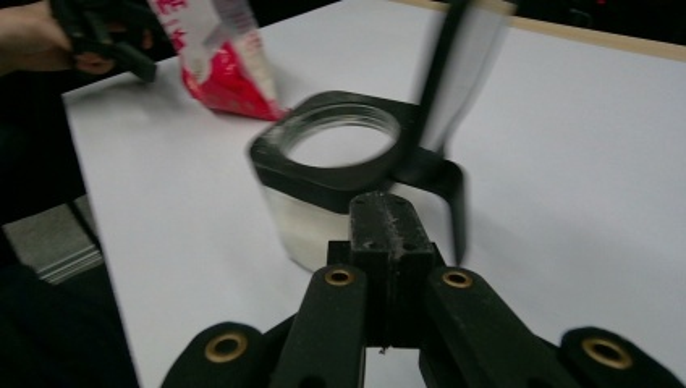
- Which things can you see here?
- I can see a white table, a clear container with a black top, a red and white bag, a black gripper and part of a person's hand.
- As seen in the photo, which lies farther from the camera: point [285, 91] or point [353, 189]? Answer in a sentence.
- Point [285, 91] lies farther out.
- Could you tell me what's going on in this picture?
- A black gripper is in front of a clear container with an open black top on a white table, with a red and white bag and a hand behind it.
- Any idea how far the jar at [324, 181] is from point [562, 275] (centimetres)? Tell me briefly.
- About 14.3 cm.
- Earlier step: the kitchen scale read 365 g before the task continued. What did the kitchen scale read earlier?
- The kitchen scale read 365 g.
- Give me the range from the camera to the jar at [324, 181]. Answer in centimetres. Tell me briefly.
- Depth: 14.3 cm.
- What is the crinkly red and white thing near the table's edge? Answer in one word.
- Bag
